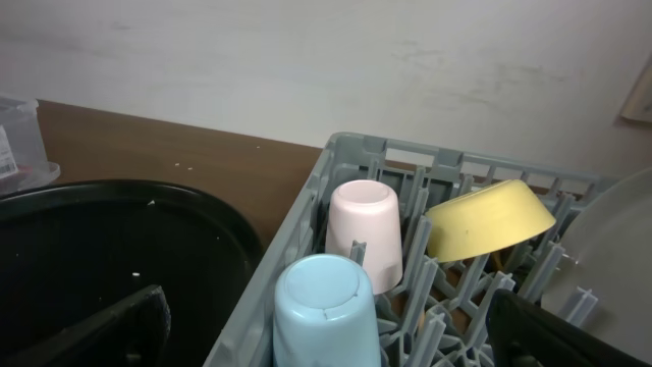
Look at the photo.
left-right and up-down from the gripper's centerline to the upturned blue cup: Right: 0.2 cm, down: 6.4 cm.
